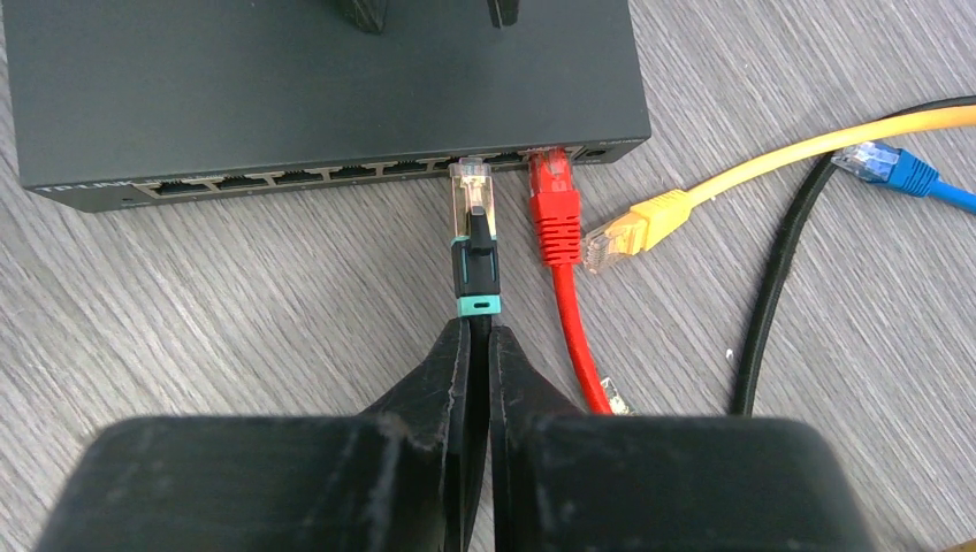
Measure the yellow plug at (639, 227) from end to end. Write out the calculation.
Physical span: about 4.1 cm
Endpoints: (585, 263), (688, 196)
Span in pixels = sqrt((688 - 585)^2 + (263 - 196)^2) = 123 px
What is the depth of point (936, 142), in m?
0.20
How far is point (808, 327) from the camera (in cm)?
18.1
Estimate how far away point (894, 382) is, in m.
0.19
